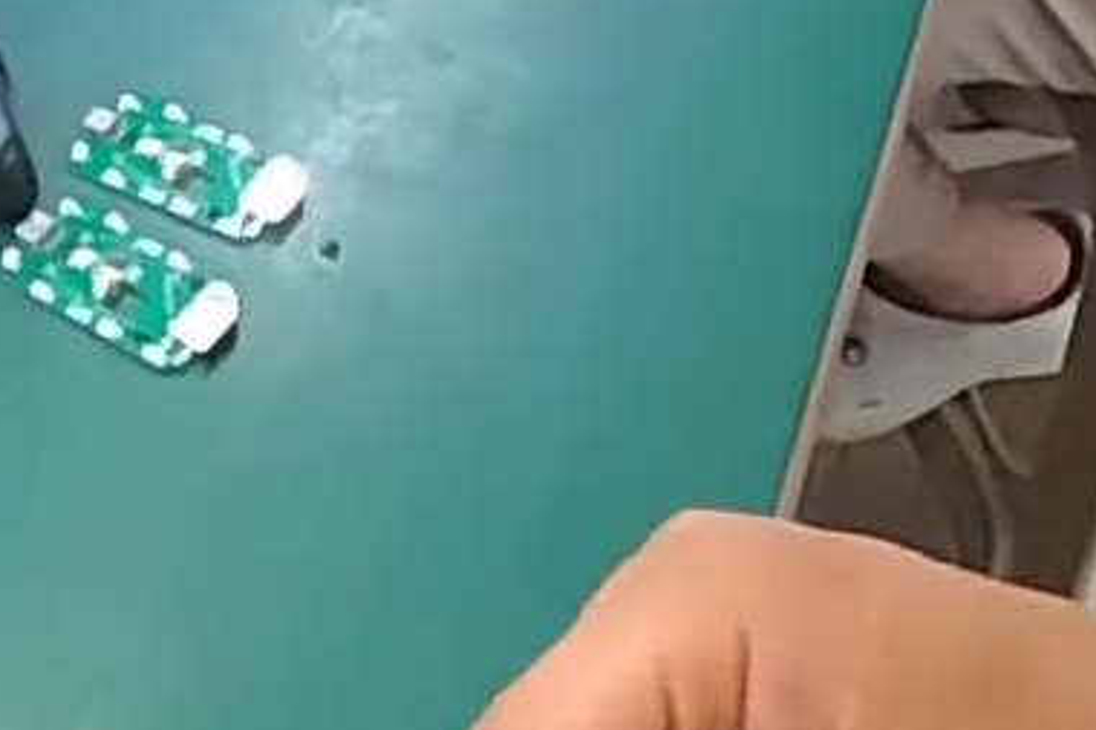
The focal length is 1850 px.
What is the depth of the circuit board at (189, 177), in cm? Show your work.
Edges: (82, 121), (299, 217)
Real size ≈ 6.3 cm
Apparent size = √((299 − 82)² + (217 − 121)²) = 237 px
Distance = focal length × real size / apparent size = 1850 × 6.3 / 237 = 49.2 cm
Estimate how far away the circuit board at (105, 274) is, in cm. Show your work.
Edges: (21, 222), (227, 349)
Real size ≈ 6.0 cm
Apparent size = √((227 − 21)² + (349 − 222)²) = 242 px
Distance = focal length × real size / apparent size = 1850 × 6.0 / 242 = 45.9 cm
